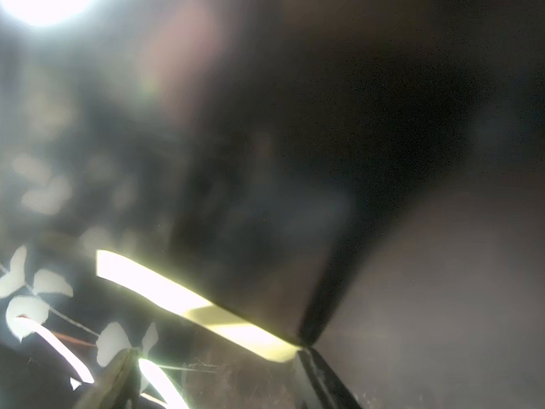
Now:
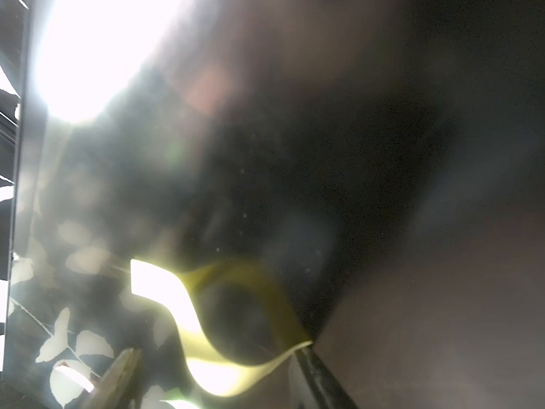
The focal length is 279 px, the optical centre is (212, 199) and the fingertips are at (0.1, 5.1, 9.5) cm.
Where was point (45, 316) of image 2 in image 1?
[0, 253]
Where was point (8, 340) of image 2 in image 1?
out of view
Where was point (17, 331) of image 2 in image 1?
out of view
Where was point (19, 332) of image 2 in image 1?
out of view
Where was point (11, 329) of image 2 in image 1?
out of view
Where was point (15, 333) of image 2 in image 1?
out of view
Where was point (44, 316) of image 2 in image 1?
out of view
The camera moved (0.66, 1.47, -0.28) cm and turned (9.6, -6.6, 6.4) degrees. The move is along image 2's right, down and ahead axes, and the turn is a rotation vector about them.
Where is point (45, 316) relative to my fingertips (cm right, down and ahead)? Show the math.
Same point in image 1: (0, 253)
Lens distortion: small, but non-square pixels can throw off triangulation
Depth: about 16.9 cm
Right of the camera: about -10.1 cm
Down from the camera: about 6.6 cm
From the fingertips = (right, down, depth) - fingertips = (-10.1, 6.6, 16.9) - (0.1, 5.1, 9.5) = (-10.2, 1.5, 7.4) cm
Would the fingertips close on that exact spot? no
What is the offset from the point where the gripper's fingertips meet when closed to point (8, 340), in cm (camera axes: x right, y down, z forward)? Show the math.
Same point in image 1: out of view, so can't triangulate
Depth: about 21.9 cm
Right of the camera: about -16.0 cm
Down from the camera: about 10.3 cm
From the fingertips = (right, down, depth) - fingertips = (-16.0, 10.3, 21.9) - (0.1, 5.1, 9.5) = (-16.1, 5.2, 12.4) cm
Would the fingertips close on that exact spot? no
